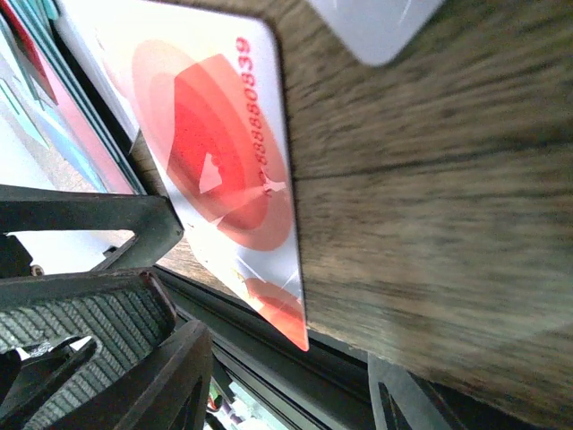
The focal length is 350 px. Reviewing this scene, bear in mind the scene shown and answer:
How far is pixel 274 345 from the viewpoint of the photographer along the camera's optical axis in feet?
0.51

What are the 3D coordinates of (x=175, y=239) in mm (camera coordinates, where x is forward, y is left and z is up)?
(118, 37, -8)

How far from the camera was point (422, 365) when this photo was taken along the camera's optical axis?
0.06 m

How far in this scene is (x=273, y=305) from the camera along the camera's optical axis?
0.320 feet

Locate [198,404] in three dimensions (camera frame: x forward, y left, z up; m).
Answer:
(0.082, 0.021, -0.045)

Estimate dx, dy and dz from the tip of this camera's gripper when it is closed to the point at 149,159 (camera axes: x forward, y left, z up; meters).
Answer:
(0.010, 0.043, 0.051)

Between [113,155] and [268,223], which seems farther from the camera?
[113,155]

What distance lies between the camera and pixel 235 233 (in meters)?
0.09

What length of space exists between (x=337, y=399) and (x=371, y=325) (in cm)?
6.7

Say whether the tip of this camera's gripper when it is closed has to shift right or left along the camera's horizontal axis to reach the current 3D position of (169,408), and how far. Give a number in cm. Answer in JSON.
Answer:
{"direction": "left", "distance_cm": 2.3}

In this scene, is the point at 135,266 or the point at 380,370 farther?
the point at 135,266

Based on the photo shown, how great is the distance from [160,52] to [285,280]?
5.4 cm

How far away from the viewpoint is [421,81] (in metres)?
0.03

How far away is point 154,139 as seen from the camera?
9.2cm

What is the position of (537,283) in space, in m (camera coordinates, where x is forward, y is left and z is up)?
(0.035, -0.026, -0.007)

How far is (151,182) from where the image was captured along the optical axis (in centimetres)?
11.8

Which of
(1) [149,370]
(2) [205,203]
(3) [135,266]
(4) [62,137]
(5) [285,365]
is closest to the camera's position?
(1) [149,370]

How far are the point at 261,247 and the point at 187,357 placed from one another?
0.092 feet

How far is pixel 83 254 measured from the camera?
0.55 metres

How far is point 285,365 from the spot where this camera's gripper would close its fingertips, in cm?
5.6

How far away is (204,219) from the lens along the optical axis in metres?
0.10

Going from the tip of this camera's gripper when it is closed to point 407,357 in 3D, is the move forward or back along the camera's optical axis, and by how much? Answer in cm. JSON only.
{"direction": "back", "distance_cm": 3.3}

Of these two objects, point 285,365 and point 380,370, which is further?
point 285,365

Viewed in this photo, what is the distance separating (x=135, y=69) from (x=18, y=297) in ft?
0.17

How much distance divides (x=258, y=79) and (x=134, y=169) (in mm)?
88

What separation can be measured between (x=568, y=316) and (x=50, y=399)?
0.09 m

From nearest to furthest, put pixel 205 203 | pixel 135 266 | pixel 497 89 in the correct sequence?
pixel 497 89 < pixel 205 203 < pixel 135 266
